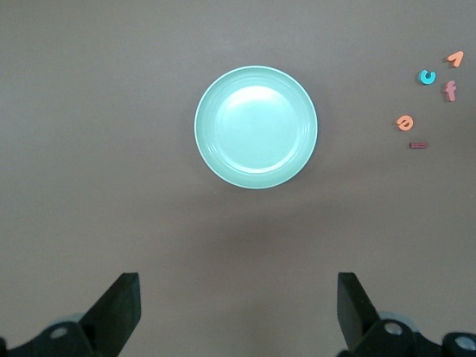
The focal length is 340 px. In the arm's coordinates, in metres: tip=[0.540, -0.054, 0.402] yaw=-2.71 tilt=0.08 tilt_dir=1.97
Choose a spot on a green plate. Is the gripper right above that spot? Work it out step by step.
Green plate: at (256, 127)
Where the gripper would land: (255, 151)
Error right in the image ≈ 0.002 m
Error up in the image ≈ 0.040 m
Image right, in the arm's axes = (cos(yaw), sin(yaw)) = (cos(-2.71), sin(-2.71)) = (-0.908, -0.418)
Image up, in the arm's axes = (-sin(yaw), cos(yaw)) = (0.418, -0.908)
Move = error right * image right + error up * image up = 0.002 * (-0.908, -0.418) + 0.040 * (0.418, -0.908) = (0.015, -0.037) m
Target = tip + move = (0.540, -0.054) + (0.015, -0.037) = (0.555, -0.091) m
Distance to move = sqrt(0.015^2 + (-0.037)^2) = 0.040 m
Lined up (within 0.02 m)? 0.040 >= 0.02, so no
